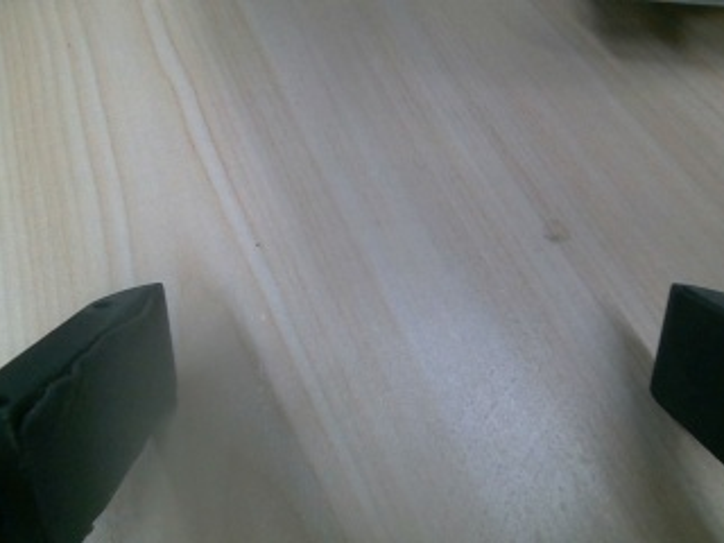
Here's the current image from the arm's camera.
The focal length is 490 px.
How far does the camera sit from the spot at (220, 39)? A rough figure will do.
approximately 14 cm

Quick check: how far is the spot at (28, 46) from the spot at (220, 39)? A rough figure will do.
approximately 6 cm

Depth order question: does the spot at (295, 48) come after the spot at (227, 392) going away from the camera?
yes

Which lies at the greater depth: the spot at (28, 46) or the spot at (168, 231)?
the spot at (28, 46)

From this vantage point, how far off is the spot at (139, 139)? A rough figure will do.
approximately 13 cm

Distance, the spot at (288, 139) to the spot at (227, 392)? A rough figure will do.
approximately 6 cm

